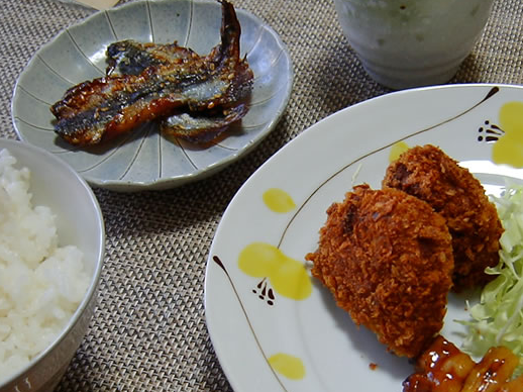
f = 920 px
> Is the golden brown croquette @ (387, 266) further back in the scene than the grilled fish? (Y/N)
N
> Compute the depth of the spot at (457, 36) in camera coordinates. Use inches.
Approx. 18 inches
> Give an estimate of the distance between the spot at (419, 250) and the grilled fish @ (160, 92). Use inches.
Approx. 7 inches
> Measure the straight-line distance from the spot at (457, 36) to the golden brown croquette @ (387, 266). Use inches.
Approx. 6 inches
